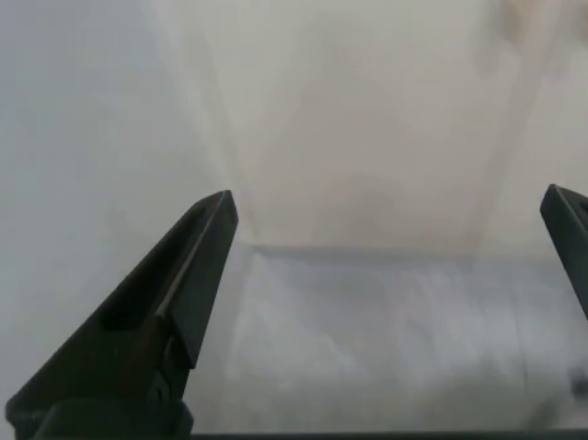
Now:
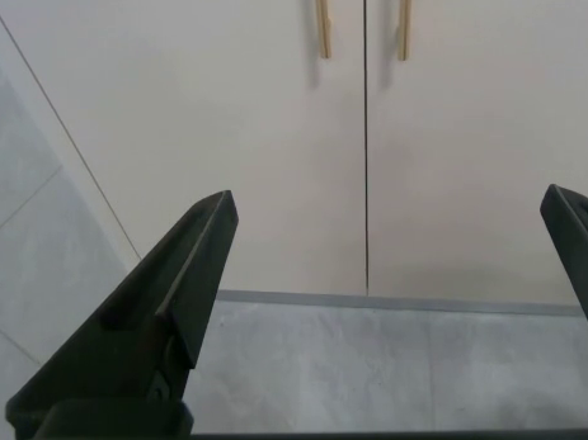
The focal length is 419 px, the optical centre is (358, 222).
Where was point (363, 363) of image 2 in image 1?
[454, 323]
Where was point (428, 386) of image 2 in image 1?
[514, 344]
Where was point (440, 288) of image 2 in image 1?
[532, 258]
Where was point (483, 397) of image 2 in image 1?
[563, 355]
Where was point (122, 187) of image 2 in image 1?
[265, 164]
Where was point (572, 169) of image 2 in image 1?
out of view
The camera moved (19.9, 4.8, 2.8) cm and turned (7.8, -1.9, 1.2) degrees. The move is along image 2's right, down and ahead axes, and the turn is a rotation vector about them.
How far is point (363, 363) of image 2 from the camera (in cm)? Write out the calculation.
Same point in image 1: (454, 323)
Lens distortion: small
Without the rotation = (454, 323) rotated by (-7.8, 1.9, -1.2) degrees = (476, 385)
Shift in x = 476 - 363 = 113 px
Pixels from centre = 476 - 358 = 118 px
Depth = (focal length * move right - pixels from centre * move ahead) / shift = (419 * 19.9 - 118 * 2.8) / 113 = (8338.1 - 330.4) / 113 = 8007.7 / 113 = 70.9 cm
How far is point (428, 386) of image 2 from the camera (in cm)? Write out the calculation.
Same point in image 1: (514, 344)
Lens distortion: small
Without the rotation = (514, 344) rotated by (-7.8, 1.9, -1.2) degrees = (542, 407)
Shift in x = 542 - 428 = 114 px
Pixels from centre = 542 - 358 = 184 px
Depth = (focal length * move right - pixels from centre * move ahead) / shift = (419 * 19.9 - 184 * 2.8) / 114 = (8338.1 - 515.2) / 114 = 7822.9 / 114 = 68.6 cm
